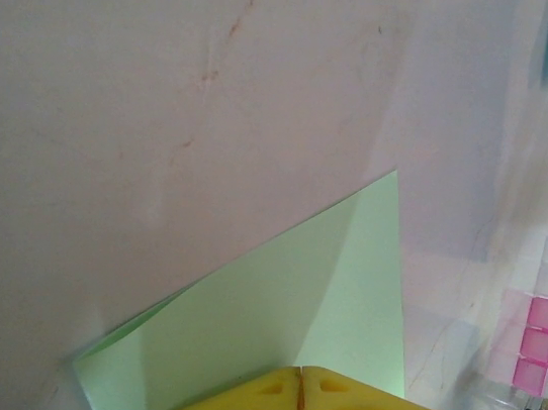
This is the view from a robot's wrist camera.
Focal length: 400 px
(1) How far would my fingertips travel in a straight line to get to the paper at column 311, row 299? Roughly is fine. Write numbers in words.
Solution: Two centimetres.
